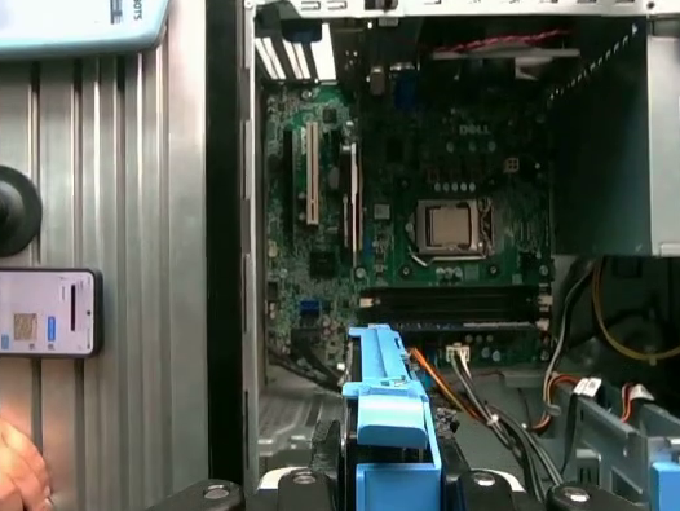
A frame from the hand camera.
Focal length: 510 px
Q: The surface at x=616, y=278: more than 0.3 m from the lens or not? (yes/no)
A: Yes
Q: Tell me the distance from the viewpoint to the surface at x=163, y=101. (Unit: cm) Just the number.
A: 46.4
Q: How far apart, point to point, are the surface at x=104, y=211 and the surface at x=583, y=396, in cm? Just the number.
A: 42.8
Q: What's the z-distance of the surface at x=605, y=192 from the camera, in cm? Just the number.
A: 34.9
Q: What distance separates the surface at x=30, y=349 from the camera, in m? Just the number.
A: 0.458
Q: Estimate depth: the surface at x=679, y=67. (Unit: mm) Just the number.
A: 291
